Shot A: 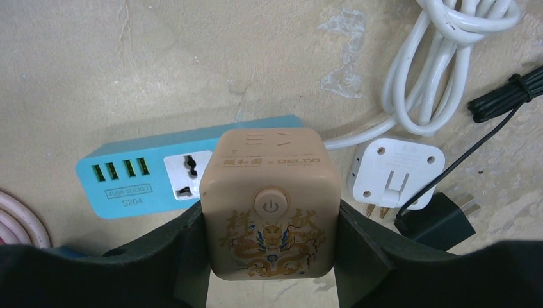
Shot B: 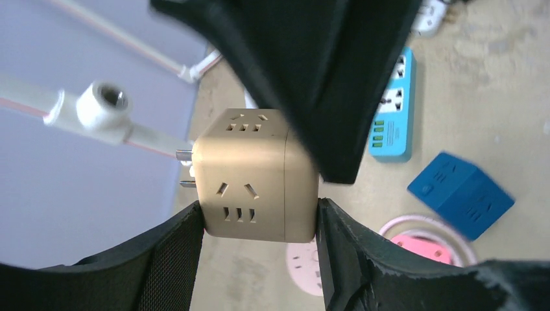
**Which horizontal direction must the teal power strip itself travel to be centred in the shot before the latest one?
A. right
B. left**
A

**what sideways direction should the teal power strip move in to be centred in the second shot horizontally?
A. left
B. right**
A

